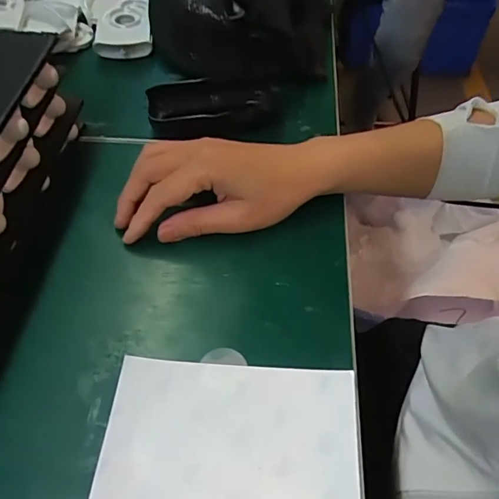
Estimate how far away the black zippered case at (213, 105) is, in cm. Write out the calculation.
Endpoints: (147, 110), (282, 105)
Physical size ≈ 11.9 cm
Apparent size = √((282 - 147)² + (110 - 105)²) = 135 px
Focal length ≈ 470 px
Depth = focal length · physical size / apparent size = 470 · 11.9 / 135 = 41.4 cm
